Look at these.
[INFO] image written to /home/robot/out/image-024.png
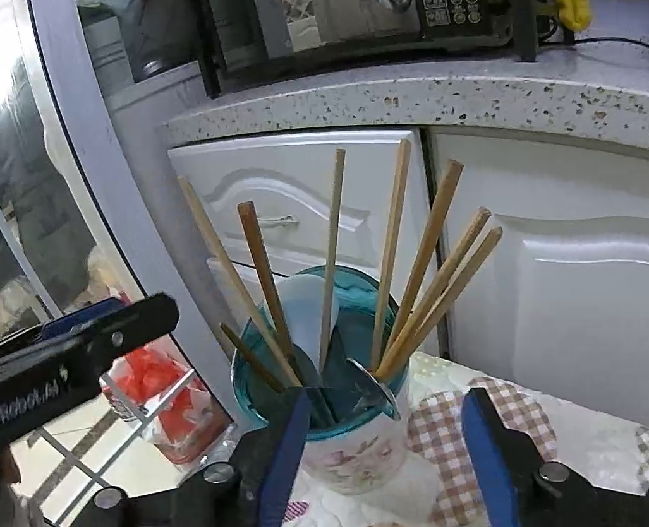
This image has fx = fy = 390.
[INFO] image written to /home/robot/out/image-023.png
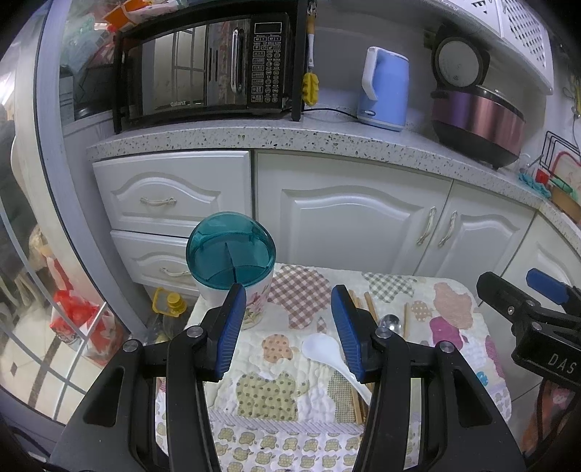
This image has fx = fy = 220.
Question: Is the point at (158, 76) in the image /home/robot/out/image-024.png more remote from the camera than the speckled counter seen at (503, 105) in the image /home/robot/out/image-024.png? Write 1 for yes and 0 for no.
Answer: 1

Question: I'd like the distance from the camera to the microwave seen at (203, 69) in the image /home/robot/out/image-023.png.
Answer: Roughly 14.7 inches

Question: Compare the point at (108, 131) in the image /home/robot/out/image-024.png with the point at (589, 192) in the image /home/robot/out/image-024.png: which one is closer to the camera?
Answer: The point at (589, 192) in the image /home/robot/out/image-024.png

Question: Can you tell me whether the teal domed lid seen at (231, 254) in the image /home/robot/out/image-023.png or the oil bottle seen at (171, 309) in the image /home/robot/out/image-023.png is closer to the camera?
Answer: The teal domed lid

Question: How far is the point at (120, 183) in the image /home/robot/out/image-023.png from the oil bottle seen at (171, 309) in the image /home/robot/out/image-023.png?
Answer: Roughly 14.4 inches

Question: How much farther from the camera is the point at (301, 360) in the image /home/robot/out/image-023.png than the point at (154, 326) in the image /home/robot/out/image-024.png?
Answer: 5.0 inches

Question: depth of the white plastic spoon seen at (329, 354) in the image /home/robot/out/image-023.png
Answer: Roughly 11.6 inches

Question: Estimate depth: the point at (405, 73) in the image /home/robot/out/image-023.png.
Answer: Roughly 17.6 inches

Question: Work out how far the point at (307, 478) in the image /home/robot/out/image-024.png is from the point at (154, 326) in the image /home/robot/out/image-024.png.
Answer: Roughly 8.5 inches

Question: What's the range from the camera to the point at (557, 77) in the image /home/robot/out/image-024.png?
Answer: Roughly 8.8 inches

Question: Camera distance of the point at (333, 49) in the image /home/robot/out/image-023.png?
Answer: Roughly 22.6 inches

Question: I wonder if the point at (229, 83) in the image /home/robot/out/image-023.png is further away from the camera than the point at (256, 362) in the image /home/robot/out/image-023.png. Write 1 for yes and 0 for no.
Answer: 1

